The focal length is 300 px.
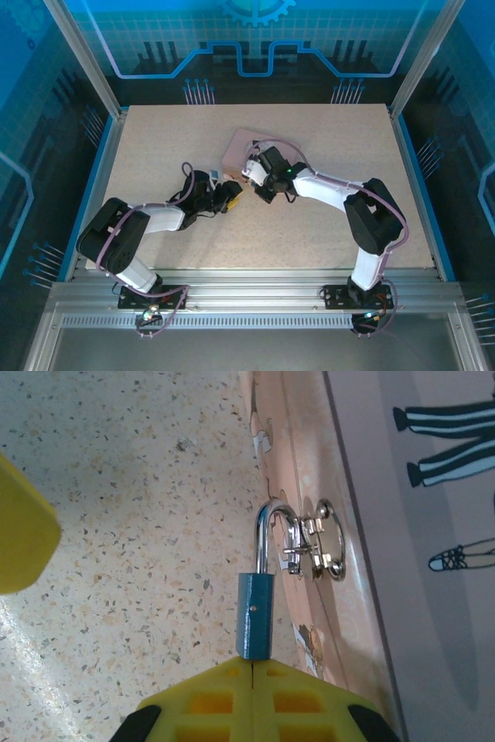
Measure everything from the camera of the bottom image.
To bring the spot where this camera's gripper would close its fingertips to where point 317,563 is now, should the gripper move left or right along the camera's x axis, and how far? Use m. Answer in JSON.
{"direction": "right", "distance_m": 0.021}

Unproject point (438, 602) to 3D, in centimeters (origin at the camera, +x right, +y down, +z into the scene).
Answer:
(4.5, 1.0, 7.2)

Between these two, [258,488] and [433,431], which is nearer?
[433,431]

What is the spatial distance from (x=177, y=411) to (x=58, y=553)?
92 mm

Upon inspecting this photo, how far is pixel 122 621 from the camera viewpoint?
0.474ft

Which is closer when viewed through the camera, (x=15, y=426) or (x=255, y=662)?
(x=255, y=662)

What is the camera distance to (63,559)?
0.14m

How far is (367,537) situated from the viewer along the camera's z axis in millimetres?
71

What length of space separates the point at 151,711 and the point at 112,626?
9.3 centimetres

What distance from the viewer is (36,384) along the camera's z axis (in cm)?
14.7

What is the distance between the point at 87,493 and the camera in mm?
147

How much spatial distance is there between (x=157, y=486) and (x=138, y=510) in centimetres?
1.6

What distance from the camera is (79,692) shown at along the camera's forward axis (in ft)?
0.46

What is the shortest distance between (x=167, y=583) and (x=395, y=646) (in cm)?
10.8

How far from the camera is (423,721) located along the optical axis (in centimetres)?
6.9

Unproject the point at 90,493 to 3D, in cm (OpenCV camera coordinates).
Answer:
(-7.7, -3.2, 14.7)

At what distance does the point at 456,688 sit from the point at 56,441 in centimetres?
18.5

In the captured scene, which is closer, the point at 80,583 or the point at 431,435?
the point at 431,435

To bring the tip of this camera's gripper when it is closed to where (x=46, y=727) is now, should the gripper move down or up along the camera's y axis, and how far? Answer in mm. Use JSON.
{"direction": "down", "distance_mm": 41}

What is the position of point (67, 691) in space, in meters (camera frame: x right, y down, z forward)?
(-0.084, 0.061, 0.138)

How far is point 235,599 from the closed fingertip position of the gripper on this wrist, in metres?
0.06

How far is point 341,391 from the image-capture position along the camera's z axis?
0.239 ft

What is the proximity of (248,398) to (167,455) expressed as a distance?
0.163ft

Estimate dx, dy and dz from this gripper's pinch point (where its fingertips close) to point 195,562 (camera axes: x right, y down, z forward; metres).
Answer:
(-0.028, -0.033, 0.059)

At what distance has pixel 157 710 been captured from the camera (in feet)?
0.21
